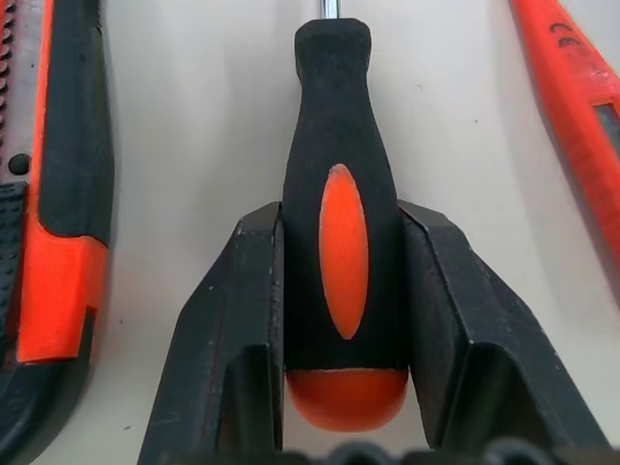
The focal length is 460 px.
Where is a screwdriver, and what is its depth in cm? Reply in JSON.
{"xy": [343, 251], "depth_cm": 7.7}
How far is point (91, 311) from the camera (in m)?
0.090
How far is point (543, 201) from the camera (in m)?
0.103
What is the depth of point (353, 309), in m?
0.075
